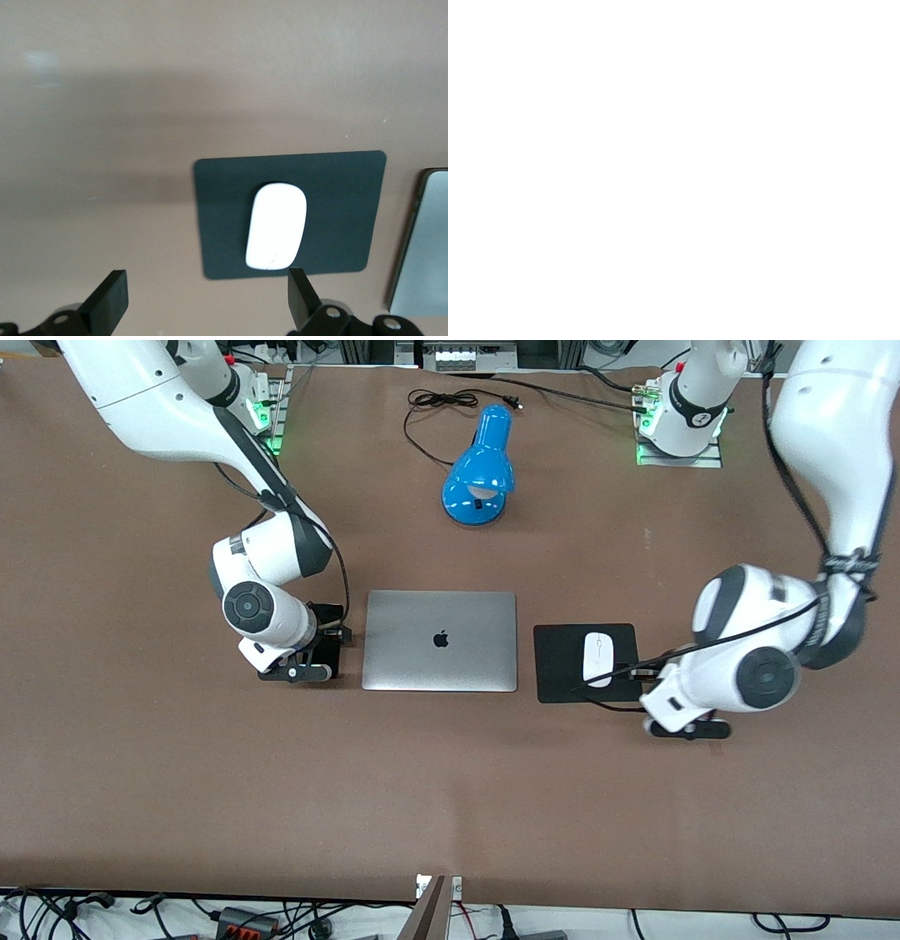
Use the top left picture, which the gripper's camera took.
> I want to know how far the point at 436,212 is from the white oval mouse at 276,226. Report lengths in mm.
184
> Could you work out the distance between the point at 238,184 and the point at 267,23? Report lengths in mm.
156
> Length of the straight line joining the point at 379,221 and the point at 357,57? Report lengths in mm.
187
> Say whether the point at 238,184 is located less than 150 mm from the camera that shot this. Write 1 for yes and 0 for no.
0
